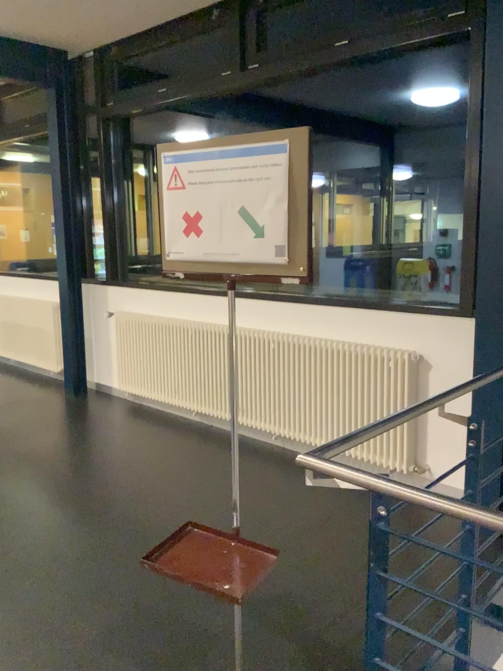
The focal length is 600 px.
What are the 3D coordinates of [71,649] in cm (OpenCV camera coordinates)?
(-68, 118, 227)

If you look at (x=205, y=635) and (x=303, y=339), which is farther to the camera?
(x=303, y=339)

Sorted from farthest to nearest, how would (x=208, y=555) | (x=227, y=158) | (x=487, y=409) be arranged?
(x=487, y=409) > (x=208, y=555) > (x=227, y=158)

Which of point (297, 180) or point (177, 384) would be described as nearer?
point (297, 180)

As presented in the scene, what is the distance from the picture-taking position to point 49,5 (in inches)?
159

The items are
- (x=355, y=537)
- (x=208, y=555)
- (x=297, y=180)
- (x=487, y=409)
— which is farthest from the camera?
(x=355, y=537)

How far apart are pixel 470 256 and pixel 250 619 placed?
2.19m

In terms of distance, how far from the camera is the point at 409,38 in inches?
134

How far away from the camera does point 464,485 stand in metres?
2.12

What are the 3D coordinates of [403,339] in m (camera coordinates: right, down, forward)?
(0.92, 0.03, 3.62)

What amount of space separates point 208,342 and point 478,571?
2798 mm

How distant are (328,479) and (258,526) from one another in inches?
69.9

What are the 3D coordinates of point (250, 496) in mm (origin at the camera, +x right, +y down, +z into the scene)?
(-9, 950, 3549)

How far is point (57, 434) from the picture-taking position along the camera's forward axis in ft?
14.9

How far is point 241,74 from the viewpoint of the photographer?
14.1 ft

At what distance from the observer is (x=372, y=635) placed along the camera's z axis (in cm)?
177

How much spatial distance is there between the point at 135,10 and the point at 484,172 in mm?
2883

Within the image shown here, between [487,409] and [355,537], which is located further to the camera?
[355,537]

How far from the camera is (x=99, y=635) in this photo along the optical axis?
2.35m

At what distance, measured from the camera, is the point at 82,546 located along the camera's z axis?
3.00 m

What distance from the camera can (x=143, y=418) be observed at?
16.3 feet

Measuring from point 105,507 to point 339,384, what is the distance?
1.62 m

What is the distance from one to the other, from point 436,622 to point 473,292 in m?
1.80
